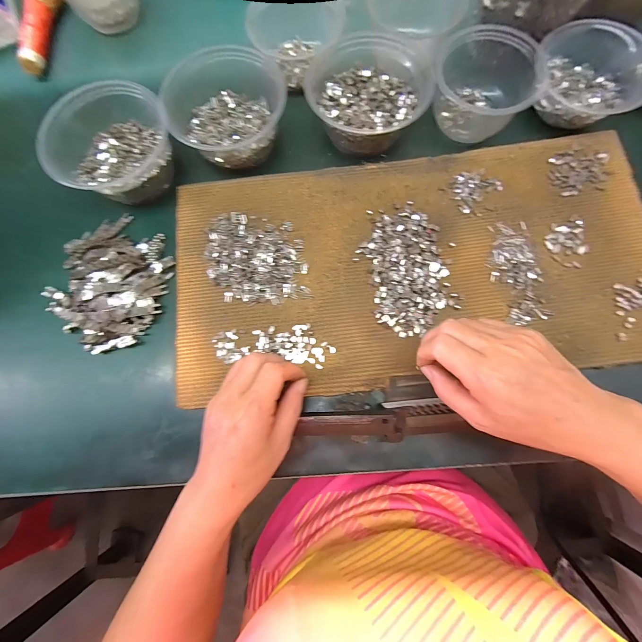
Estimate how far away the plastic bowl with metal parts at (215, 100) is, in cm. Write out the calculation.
Edge pixels: (159, 98), (287, 98)
Actual size ≈ 14.9 cm
Size in the image = 287 - 159 = 128 px
Focal length ≈ 280 px
Distance = focal length × actual size / size in the image = 280 × 14.9 / 128 = 32.6 cm
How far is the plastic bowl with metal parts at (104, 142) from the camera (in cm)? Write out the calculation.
Edge pixels: (35, 145), (172, 145)
Actual size ≈ 15.6 cm
Size in the image = 172 - 35 = 137 px
Distance = focal length × actual size / size in the image = 280 × 15.6 / 137 = 31.9 cm
